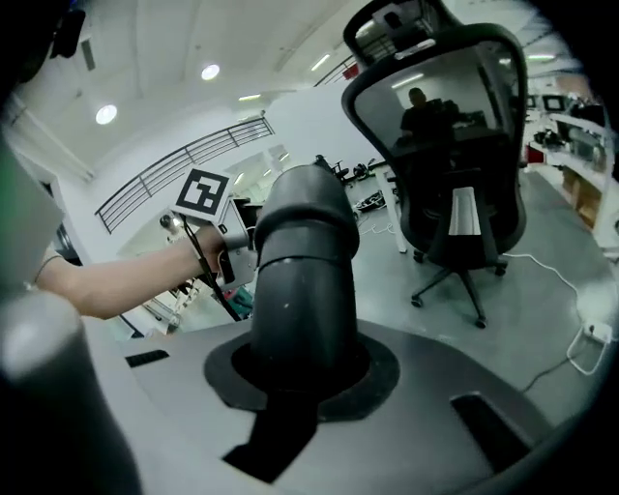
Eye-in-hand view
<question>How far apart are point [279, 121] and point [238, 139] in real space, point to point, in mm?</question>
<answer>Approx. 1551mm.</answer>
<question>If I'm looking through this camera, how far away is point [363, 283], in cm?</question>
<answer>Approx. 109.9cm.</answer>
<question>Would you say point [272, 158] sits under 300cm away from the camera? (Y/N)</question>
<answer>N.</answer>
